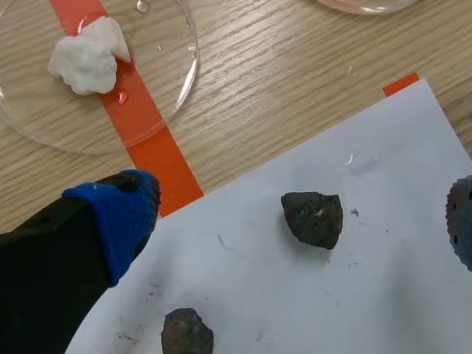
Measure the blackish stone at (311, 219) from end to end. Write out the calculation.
True size ≈ 2.1 cm
Edges: (311, 192), (311, 244)
Size in pixels = 244 − 192 = 52 px
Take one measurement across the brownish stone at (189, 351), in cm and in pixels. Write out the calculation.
True size ≈ 1.9 cm
Edges: (162, 351), (212, 351)
Size in pixels = 212 − 162 = 50 px
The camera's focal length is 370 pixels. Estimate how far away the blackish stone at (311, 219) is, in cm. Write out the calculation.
Depth = focal length × true size ÷ size in pixels = 370 × 2.1 ÷ 52 = 14.9 cm
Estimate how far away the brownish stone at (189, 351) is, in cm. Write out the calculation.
Depth = focal length × true size ÷ size in pixels = 370 × 1.9 ÷ 50 = 14.1 cm
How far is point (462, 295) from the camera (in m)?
0.16
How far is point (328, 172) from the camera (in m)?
0.17
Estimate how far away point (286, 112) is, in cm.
16.8
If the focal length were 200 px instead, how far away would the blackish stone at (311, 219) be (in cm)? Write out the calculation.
Depth = focal length × true size ÷ size in pixels = 200 × 2.1 ÷ 52 = 8.1 cm
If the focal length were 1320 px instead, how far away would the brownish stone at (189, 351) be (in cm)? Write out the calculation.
Depth = focal length × true size ÷ size in pixels = 1320 × 1.9 ÷ 50 = 50.2 cm
